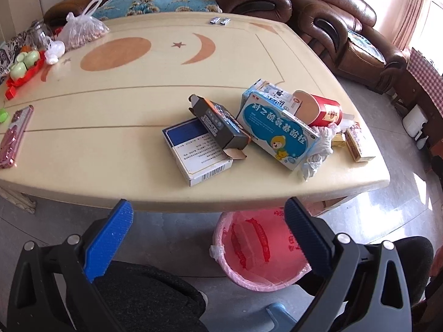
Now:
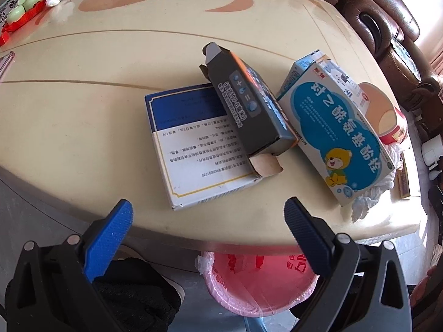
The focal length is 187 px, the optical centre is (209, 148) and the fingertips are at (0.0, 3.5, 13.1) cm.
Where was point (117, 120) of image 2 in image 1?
[146, 146]
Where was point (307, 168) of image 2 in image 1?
[262, 153]
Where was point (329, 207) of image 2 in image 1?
[286, 174]
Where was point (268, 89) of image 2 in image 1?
[229, 114]
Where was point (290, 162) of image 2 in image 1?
[251, 152]
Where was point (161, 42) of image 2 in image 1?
[159, 94]
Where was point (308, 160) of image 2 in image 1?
[261, 148]
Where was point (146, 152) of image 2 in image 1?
[168, 159]
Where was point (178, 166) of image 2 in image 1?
[188, 160]
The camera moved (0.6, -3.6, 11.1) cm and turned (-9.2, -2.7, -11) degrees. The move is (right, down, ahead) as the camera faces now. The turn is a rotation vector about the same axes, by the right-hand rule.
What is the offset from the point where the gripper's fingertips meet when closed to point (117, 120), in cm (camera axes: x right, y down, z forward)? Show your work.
Match in image 1: (146, 146)
Lens distortion: too large to triangulate
Depth by eye ≈ 14.4 cm
Right of the camera ≈ -7.8 cm
Down from the camera ≈ -2.4 cm
Offset = (right, down, depth) − fingertips = (-7.8, -2.4, 14.4) − (0.0, 3.5, 13.1) = (-7.8, -5.9, 1.3) cm
If I closed now, would that point be between the fingertips? no
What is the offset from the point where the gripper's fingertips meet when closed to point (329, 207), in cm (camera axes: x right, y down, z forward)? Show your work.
Match in image 1: (286, 174)
Lens distortion: too large to triangulate
Depth by eye ≈ 13.7 cm
Right of the camera ≈ 10.8 cm
Down from the camera ≈ 5.3 cm
Offset = (right, down, depth) − fingertips = (10.8, 5.3, 13.7) − (0.0, 3.5, 13.1) = (10.8, 1.8, 0.6) cm
If I closed now, would that point be between the fingertips? no
